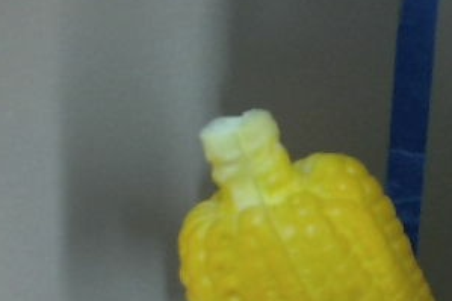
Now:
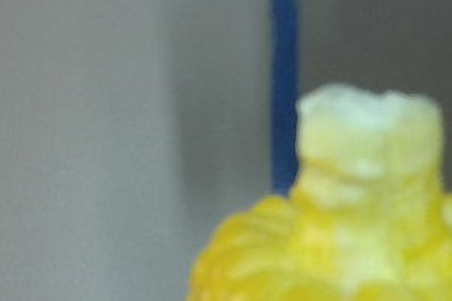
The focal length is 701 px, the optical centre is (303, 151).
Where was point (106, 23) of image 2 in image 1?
out of view
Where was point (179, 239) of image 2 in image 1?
hidden
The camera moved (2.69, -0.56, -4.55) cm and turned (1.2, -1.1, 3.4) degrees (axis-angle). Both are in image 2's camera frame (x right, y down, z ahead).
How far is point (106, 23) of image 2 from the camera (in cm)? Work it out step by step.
Same point in image 1: out of view, so can't triangulate
Estimated depth ≈ 22.6 cm
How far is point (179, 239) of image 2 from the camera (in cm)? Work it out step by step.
Same point in image 1: hidden, so can't triangulate
Estimated depth ≈ 23.6 cm
